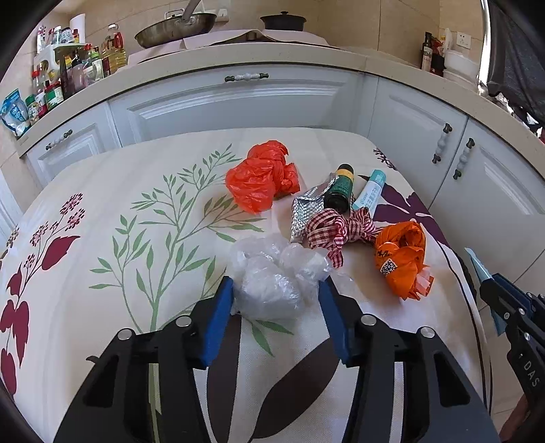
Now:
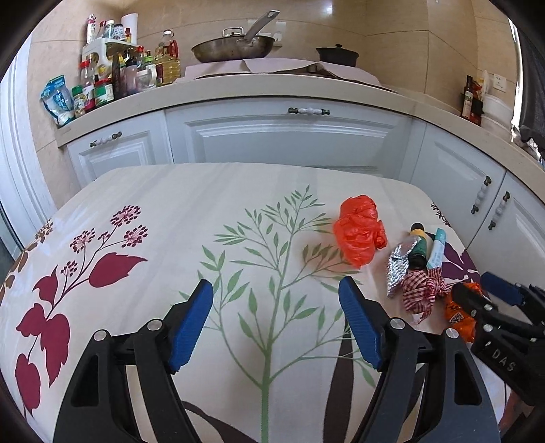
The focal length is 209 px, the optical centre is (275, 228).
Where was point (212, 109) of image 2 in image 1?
[151, 90]
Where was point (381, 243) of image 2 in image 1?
[288, 186]
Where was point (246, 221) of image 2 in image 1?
[161, 186]
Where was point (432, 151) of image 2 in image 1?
[387, 104]
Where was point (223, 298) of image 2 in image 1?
[127, 257]
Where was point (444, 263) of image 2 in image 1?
[380, 205]
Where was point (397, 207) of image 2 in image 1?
[328, 153]
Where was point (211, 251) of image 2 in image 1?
[126, 218]
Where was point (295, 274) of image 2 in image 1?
[192, 227]
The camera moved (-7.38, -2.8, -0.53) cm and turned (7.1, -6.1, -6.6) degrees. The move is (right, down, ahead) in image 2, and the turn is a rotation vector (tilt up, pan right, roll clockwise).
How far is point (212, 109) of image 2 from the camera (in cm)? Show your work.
Same point in image 1: (151, 90)
Lens distortion: too large to triangulate
Estimated depth ≈ 46.0 cm
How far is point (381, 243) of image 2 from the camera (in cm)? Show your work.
Same point in image 1: (288, 186)
Lens distortion: too large to triangulate
Estimated depth ≈ 19.7 cm
